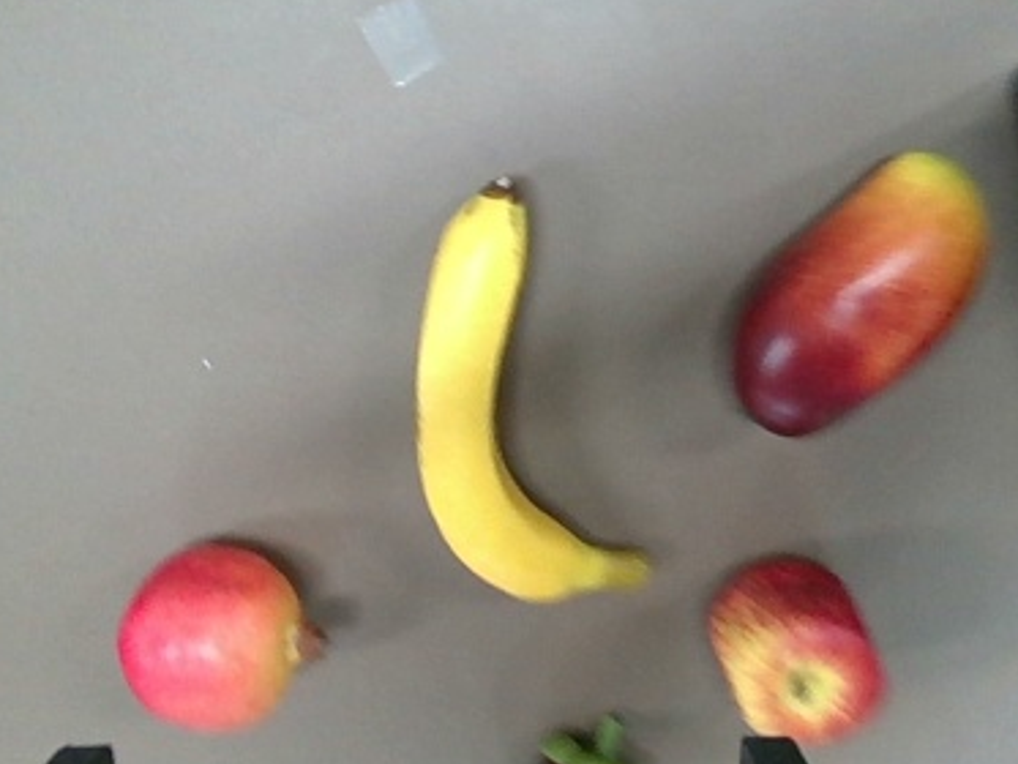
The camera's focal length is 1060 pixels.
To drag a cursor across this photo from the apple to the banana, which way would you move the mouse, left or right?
left

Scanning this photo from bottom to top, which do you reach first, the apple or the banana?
the apple

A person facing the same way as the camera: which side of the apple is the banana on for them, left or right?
left

